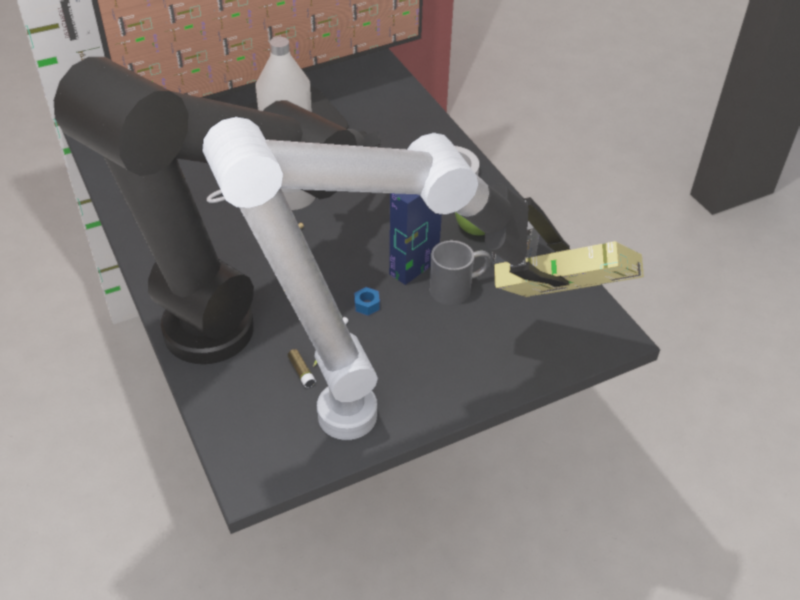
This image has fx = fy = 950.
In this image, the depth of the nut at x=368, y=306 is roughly 1.50 m.
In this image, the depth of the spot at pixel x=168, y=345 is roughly 1.44 m.
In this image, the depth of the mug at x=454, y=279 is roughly 1.49 m.
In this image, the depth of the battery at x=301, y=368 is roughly 1.41 m.
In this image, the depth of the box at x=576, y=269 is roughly 1.29 m.
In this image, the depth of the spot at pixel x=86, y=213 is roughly 2.05 m.
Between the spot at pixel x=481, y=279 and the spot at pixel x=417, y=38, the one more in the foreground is the spot at pixel x=481, y=279.
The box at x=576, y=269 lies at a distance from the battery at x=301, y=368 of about 0.43 m.
